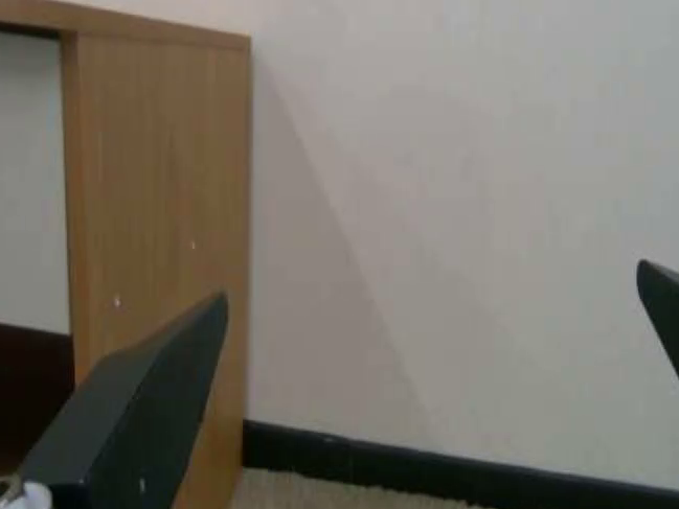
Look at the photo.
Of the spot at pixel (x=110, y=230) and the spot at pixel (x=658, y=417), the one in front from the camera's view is the spot at pixel (x=110, y=230).
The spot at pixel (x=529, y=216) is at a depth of sixty-one centimetres.
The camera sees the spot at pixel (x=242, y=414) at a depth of seventy-two centimetres.
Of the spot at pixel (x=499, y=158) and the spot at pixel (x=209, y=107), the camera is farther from the spot at pixel (x=499, y=158).
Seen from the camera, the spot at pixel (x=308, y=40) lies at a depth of sixty-two centimetres.
